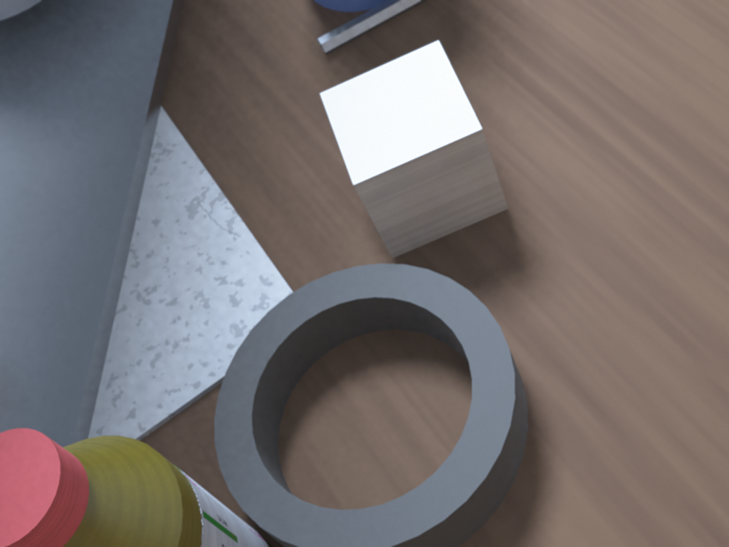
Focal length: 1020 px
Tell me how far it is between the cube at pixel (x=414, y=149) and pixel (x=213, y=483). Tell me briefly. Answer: Around 13.8 cm.
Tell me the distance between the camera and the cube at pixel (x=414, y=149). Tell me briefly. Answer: Looks like 35.2 cm.
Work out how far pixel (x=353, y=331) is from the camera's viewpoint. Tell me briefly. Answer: Maybe 37.3 cm.
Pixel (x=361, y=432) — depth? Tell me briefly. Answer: 35.5 cm or so.
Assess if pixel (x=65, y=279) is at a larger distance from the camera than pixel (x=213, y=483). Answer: Yes
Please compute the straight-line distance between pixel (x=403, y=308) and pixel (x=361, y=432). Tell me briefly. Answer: ~4.6 cm
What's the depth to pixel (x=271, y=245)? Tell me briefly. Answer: Depth: 41.2 cm.
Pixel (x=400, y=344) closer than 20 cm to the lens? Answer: No
